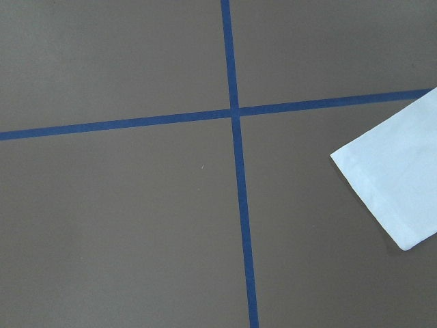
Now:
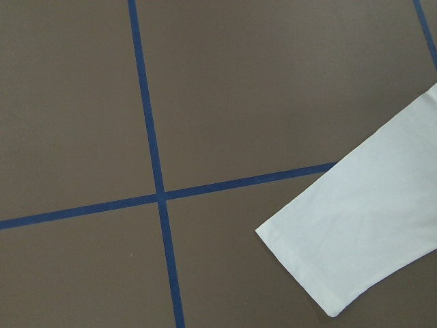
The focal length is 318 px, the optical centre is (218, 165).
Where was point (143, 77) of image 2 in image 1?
out of view
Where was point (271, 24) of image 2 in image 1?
out of view
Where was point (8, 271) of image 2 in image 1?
[89, 170]
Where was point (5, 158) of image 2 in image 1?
[87, 64]
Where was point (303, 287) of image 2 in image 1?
[376, 217]
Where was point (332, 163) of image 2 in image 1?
[425, 90]
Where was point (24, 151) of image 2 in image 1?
[105, 57]
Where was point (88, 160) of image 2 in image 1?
[165, 70]
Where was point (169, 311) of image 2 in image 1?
[236, 223]
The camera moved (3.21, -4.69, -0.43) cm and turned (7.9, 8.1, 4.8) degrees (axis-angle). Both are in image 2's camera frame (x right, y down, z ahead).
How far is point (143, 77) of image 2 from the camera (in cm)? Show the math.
In image 1: out of view, so can't triangulate
Estimated depth ≈ 40.4 cm
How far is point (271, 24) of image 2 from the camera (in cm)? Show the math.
In image 1: out of view, so can't triangulate
Estimated depth ≈ 43.0 cm
